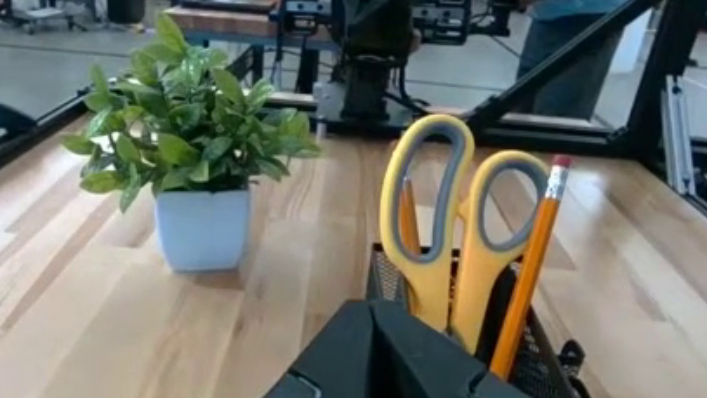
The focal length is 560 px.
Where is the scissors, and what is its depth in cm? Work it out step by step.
Pixel: (488, 254)
Edges: (383, 196), (513, 259)
Apparent size = sqrt((513 - 383)^2 + (259 - 196)^2) = 144 px
Real size ≈ 6.0 cm
Distance = focal length * real size / apparent size = 560 * 6.0 / 144 = 23.3 cm
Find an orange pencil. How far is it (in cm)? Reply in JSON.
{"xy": [511, 332], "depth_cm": 22.9}
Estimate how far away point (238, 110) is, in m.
0.353
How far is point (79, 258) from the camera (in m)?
0.419
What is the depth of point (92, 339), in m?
0.339
